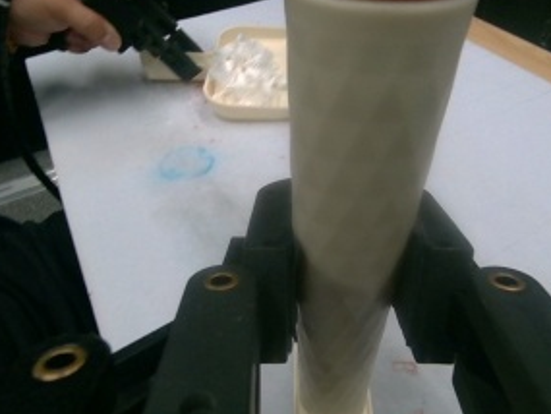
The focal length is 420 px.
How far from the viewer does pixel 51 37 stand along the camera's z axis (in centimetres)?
40.9

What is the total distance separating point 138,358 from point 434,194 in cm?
31.1

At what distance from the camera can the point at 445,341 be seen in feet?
0.26

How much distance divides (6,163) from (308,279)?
1711 mm

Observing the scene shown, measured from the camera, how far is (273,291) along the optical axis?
3.09 inches

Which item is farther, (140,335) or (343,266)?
(140,335)

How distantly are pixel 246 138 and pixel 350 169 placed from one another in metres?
0.34

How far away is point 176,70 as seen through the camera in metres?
0.45

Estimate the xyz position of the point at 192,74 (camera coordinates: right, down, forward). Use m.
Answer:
(-0.088, -0.141, 0.454)

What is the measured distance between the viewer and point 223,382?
5.2cm

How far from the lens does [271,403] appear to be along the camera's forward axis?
0.779ft

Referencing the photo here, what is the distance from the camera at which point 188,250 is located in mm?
316

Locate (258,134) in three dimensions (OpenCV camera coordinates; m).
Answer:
(-0.016, -0.070, 0.407)

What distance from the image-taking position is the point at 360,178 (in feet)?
0.22

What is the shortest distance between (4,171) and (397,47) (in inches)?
67.73

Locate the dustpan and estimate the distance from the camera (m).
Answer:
[250,74], 0.428 m

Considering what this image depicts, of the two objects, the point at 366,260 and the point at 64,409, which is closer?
the point at 64,409
